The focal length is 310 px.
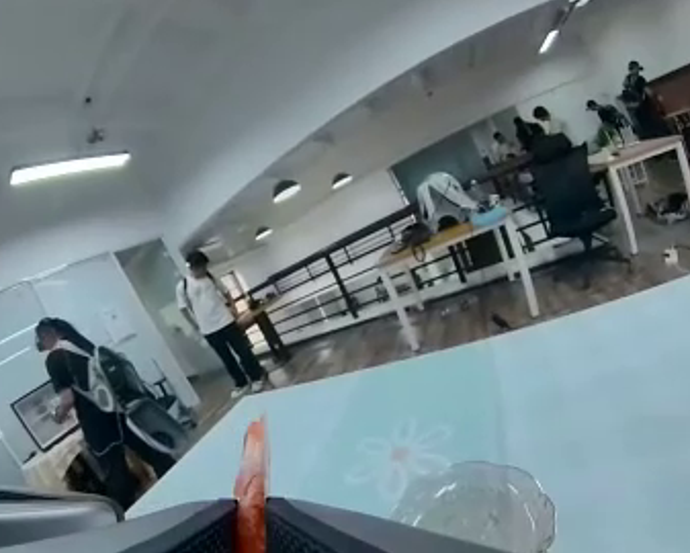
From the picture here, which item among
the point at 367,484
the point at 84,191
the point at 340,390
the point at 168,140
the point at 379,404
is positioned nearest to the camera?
the point at 367,484

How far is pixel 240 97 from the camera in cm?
318.0

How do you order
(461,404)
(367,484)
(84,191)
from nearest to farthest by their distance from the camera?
1. (367,484)
2. (461,404)
3. (84,191)

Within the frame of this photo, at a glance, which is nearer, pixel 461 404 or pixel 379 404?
pixel 461 404

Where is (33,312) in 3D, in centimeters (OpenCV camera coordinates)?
(-301.2, 20.5, 207.6)

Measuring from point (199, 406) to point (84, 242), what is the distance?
7.973 ft

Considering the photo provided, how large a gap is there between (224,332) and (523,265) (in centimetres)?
266.2

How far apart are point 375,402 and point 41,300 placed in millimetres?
3478

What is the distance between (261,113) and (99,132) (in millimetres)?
1709

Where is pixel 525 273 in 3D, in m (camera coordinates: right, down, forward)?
(1.173, -0.052, 2.008)

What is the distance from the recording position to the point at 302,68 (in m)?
2.941

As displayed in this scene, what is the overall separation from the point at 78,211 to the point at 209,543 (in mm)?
4220

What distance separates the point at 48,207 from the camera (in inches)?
99.18

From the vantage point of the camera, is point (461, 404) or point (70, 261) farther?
point (70, 261)

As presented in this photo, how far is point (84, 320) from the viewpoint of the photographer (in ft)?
8.217

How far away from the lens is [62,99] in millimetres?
2047

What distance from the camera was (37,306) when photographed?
213.4cm

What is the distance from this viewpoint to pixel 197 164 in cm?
358.8

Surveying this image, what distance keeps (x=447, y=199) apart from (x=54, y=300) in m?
3.695

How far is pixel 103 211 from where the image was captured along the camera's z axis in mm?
3130

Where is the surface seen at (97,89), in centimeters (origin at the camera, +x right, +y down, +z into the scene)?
(-222.8, -199.6, 228.2)

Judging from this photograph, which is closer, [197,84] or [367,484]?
[367,484]

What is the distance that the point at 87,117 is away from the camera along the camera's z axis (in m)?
2.426
